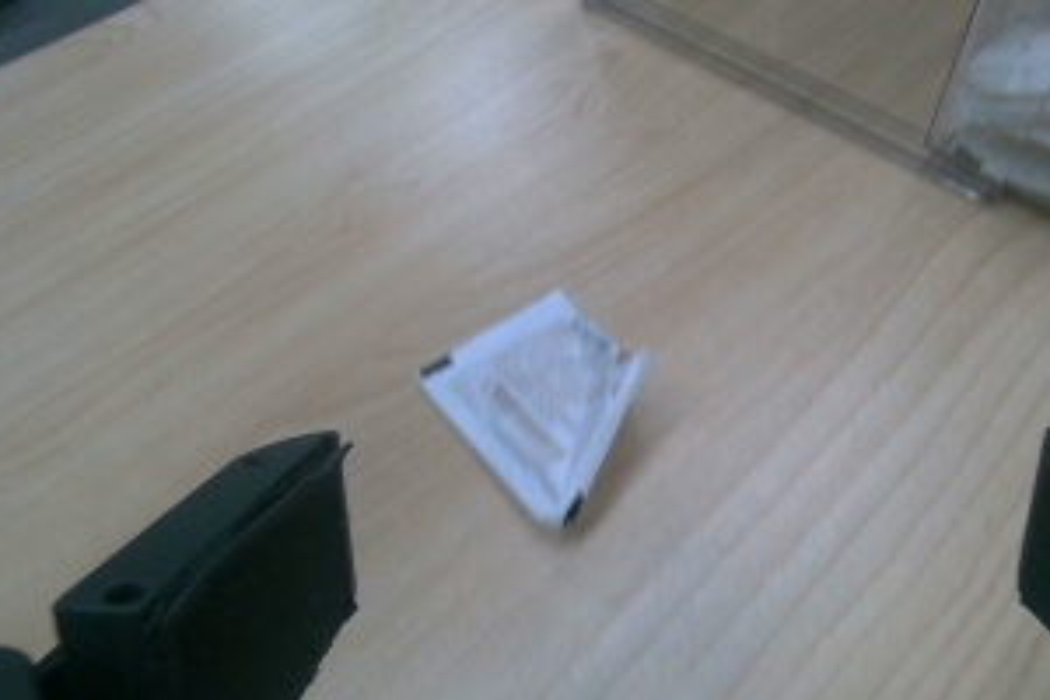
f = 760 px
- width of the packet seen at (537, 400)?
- 2.0 inches
